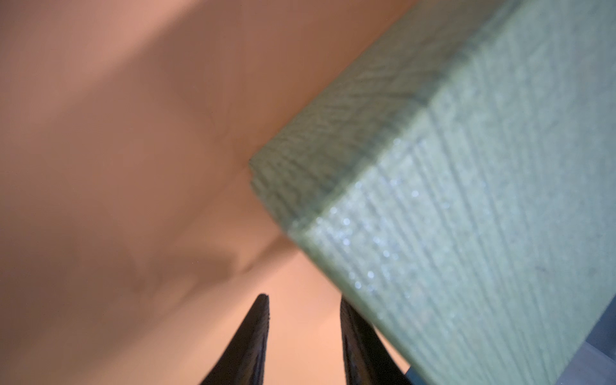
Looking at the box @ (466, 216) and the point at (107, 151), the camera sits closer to the box @ (466, 216).
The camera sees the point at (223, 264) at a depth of 102 mm.
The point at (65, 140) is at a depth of 72 mm.
